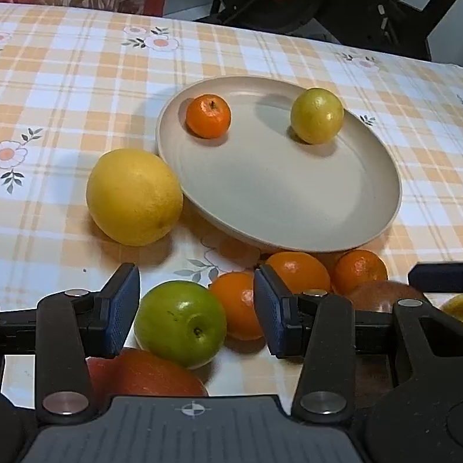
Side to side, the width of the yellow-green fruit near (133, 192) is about 0.06 meters.
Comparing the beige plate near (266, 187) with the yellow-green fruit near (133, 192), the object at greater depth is the beige plate.
